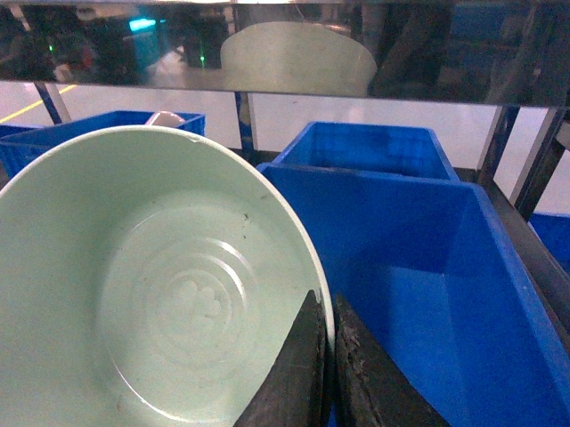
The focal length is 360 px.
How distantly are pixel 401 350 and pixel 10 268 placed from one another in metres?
0.468

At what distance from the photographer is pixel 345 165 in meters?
0.992

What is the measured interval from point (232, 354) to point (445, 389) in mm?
397

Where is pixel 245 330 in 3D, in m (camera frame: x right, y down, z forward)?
(-0.018, 0.041, 0.133)

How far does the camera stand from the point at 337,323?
84 mm

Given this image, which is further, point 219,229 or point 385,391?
point 219,229

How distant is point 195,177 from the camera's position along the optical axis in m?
0.124

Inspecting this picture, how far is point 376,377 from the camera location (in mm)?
68

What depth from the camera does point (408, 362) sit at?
46.9 cm

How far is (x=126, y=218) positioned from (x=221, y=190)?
0.043 meters

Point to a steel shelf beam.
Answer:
(285, 53)

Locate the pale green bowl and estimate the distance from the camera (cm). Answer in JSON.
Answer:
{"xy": [151, 294], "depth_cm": 14.1}

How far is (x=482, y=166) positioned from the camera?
2.962ft

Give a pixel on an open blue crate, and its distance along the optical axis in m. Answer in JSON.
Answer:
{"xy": [427, 267], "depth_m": 0.619}

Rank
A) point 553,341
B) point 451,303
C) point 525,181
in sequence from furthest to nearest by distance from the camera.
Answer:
point 525,181
point 451,303
point 553,341

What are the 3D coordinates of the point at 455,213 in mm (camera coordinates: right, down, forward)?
(255, -13, 559)

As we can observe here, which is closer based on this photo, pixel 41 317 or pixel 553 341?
pixel 41 317

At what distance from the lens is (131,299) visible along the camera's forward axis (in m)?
0.142

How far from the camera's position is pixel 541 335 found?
28.7cm

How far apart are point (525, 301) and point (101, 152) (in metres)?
0.354
